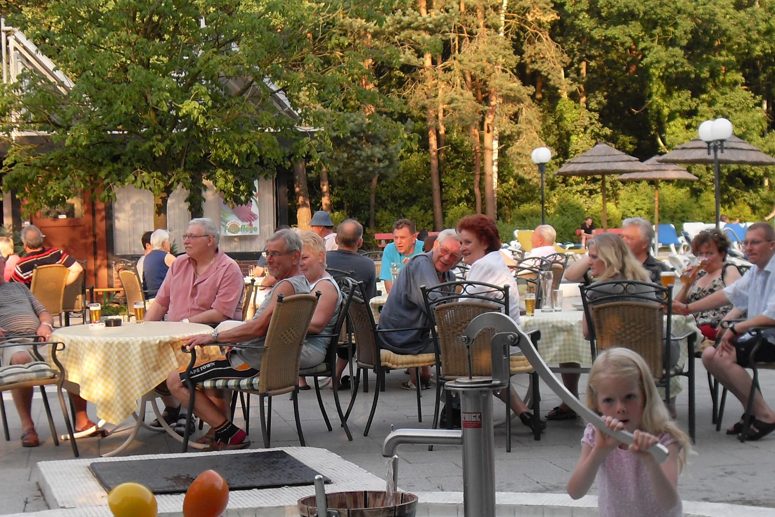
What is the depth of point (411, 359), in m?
8.297
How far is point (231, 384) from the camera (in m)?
7.320
